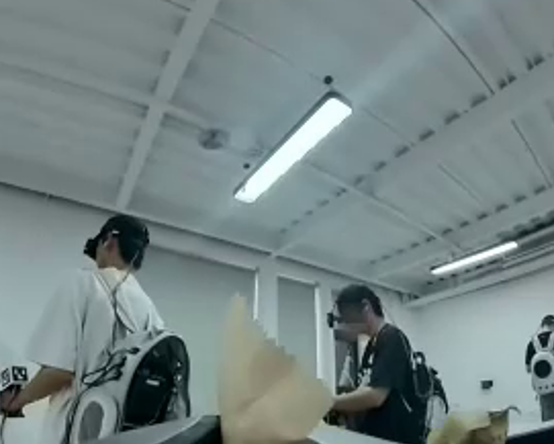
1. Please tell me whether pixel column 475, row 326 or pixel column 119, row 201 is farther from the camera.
pixel column 475, row 326
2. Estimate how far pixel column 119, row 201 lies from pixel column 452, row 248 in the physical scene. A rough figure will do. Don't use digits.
three hundred seventy-one centimetres
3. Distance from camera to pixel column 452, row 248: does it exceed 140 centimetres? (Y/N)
Y
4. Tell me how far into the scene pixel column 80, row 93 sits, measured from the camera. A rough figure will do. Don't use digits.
one hundred eighty centimetres
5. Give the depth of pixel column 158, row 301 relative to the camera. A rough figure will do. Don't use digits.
two hundred seventy-eight centimetres
